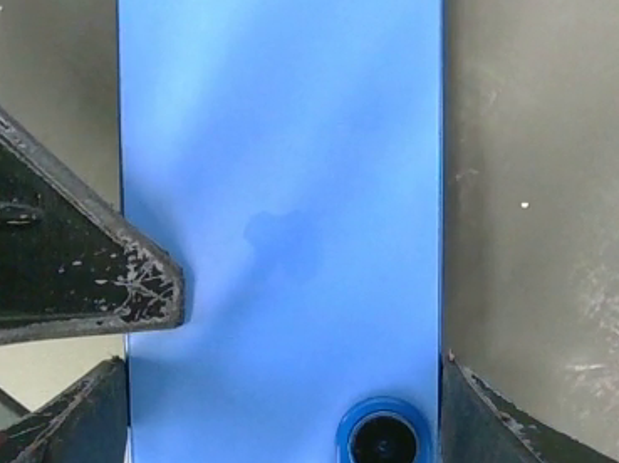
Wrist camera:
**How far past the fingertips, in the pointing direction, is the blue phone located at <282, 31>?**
5.0 cm

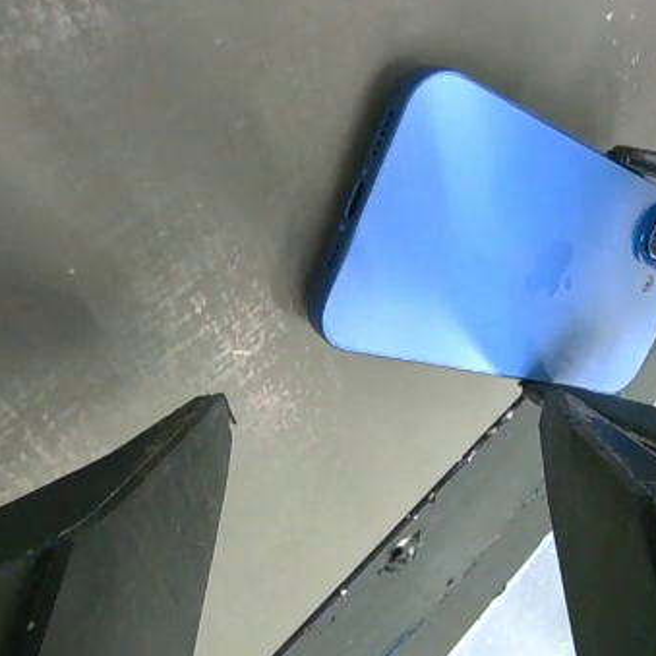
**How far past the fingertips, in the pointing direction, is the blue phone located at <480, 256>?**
6.1 cm

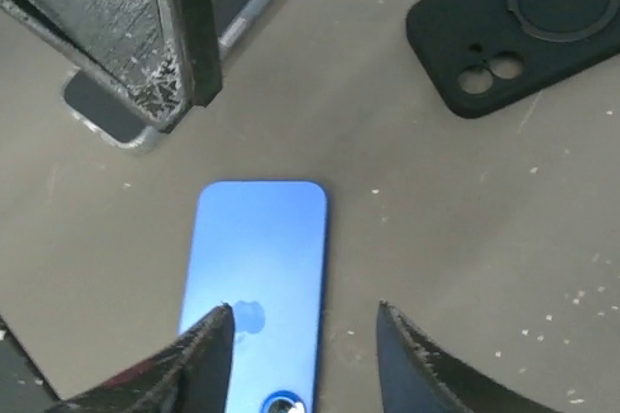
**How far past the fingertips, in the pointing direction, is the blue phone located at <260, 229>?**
9.2 cm

